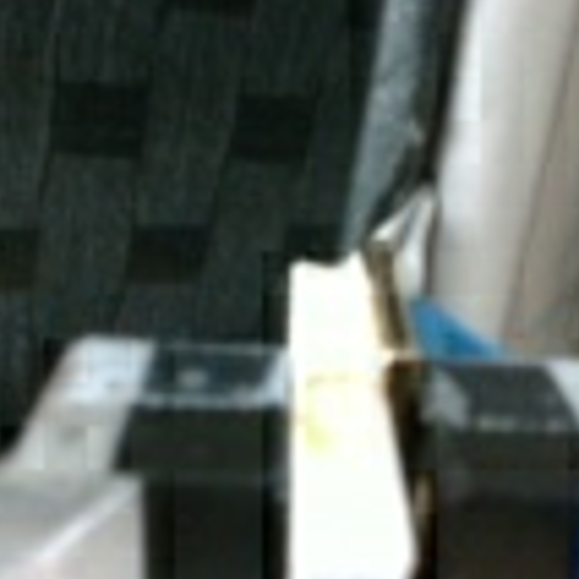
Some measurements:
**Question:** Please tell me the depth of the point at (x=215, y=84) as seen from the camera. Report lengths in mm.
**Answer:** About 330 mm.

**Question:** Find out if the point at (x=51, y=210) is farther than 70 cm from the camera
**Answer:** No

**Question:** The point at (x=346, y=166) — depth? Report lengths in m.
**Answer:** Around 0.376 m.

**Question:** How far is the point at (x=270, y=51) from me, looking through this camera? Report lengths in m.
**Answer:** Estimated at 0.332 m.

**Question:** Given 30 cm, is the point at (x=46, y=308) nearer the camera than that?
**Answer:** No

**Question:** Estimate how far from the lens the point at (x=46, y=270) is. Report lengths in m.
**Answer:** Looks like 0.344 m.

